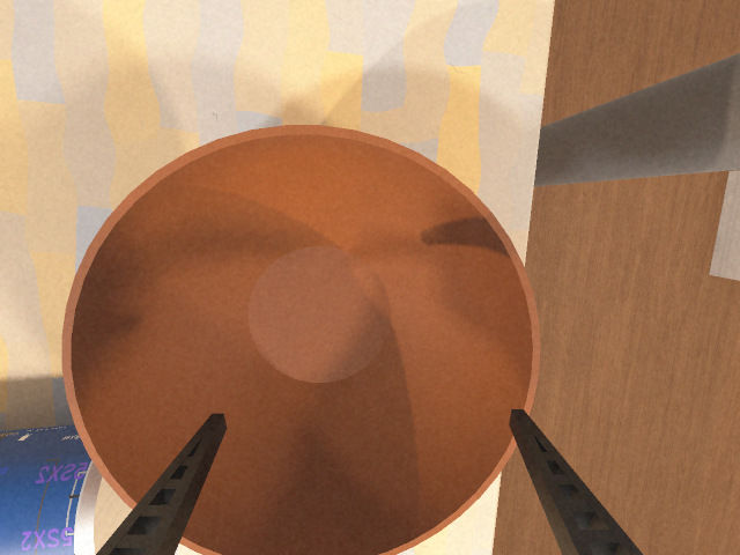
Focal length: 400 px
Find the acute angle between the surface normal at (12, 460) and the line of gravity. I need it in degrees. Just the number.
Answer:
68
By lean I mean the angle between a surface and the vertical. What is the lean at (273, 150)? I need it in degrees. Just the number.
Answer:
14
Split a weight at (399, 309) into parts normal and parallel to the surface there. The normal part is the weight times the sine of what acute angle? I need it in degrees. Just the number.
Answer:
47
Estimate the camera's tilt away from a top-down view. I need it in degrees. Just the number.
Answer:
11
